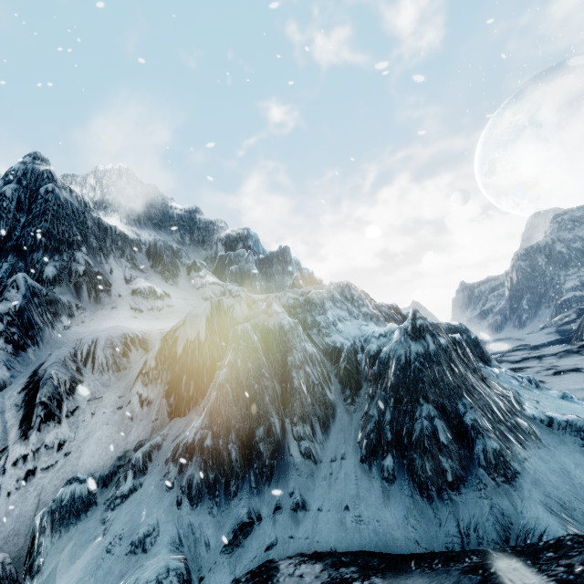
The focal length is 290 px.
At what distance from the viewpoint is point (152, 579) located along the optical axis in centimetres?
357

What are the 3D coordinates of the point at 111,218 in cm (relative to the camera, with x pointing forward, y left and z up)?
(2761, 1704, 695)

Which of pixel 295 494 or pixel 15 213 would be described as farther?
pixel 15 213

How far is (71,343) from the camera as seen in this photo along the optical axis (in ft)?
27.7

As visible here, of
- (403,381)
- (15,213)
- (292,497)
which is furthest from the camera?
(15,213)

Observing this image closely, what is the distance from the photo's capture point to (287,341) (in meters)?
6.84

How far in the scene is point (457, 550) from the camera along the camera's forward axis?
11.4 feet

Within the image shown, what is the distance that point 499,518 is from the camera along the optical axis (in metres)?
3.58

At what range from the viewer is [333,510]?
4.28 m

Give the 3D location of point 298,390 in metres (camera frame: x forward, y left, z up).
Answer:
(5.99, -0.14, -2.01)

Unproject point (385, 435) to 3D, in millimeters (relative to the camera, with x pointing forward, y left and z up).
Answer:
(4875, -1562, -2399)

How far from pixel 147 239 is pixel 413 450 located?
2886 centimetres

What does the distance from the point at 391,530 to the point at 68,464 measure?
6009mm

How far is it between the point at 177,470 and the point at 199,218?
33027 millimetres

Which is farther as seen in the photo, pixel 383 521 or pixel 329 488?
pixel 329 488

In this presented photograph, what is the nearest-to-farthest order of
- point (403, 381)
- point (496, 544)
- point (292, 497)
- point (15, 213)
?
point (496, 544) → point (292, 497) → point (403, 381) → point (15, 213)

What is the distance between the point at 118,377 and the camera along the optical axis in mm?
7984

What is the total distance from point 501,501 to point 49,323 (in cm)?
1350

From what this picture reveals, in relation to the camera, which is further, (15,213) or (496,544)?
(15,213)

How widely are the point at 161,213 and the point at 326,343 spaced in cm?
3259

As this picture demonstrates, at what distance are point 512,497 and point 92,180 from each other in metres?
39.7

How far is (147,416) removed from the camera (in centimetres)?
677

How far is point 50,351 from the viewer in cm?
914
